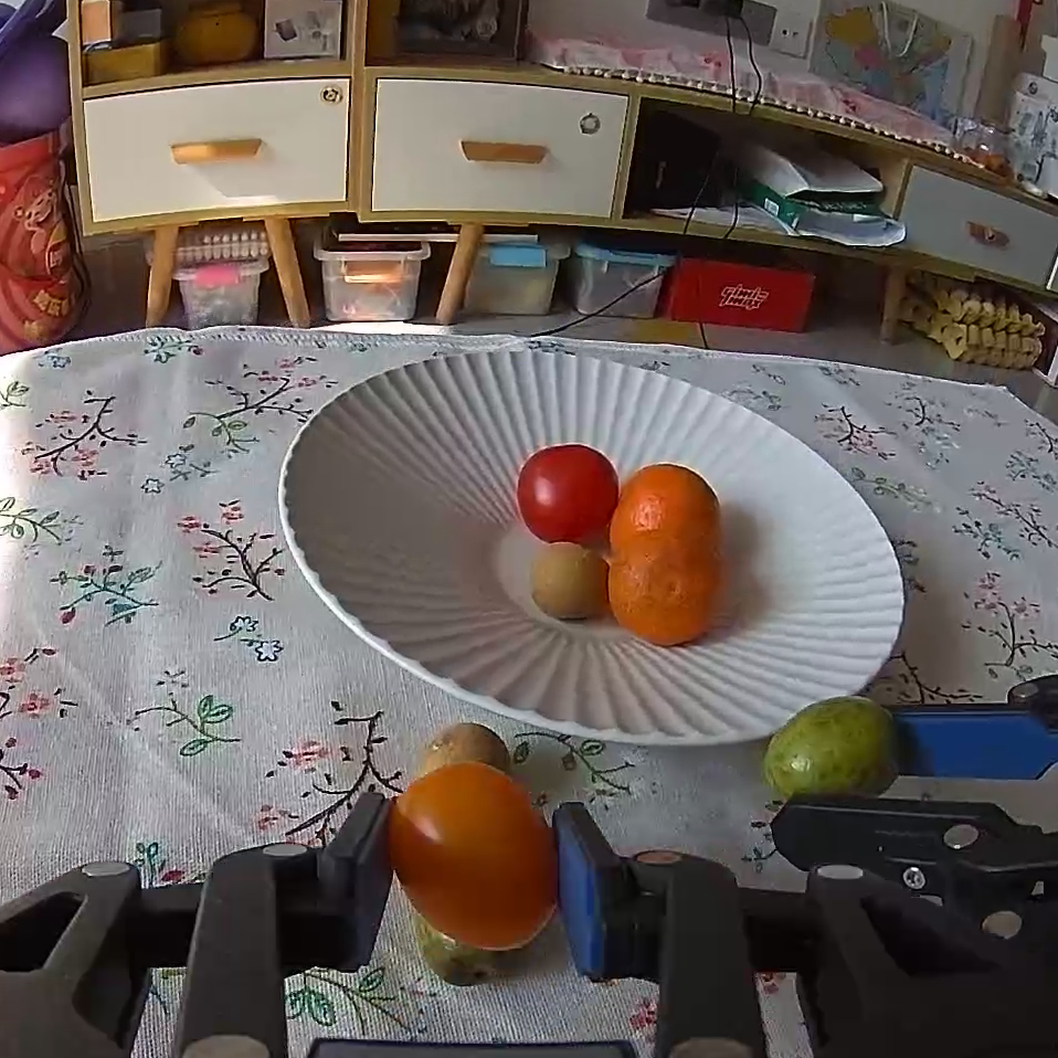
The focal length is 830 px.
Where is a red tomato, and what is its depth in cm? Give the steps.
Location: (565, 498)
Edges: (518, 493), (619, 493)
Apparent size = 619 - 518 = 101 px
Physical size: about 3.6 cm
Distance = focal length * physical size / apparent size = 830 * 3.6 / 101 = 29.6 cm
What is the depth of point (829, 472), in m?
0.300
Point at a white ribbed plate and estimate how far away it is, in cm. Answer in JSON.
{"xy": [400, 524], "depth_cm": 27.2}
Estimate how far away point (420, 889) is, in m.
0.138
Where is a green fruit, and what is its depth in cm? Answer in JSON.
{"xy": [836, 748], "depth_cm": 16.7}
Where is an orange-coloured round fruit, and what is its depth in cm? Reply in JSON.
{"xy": [474, 857], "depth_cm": 13.5}
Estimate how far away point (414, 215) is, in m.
1.068
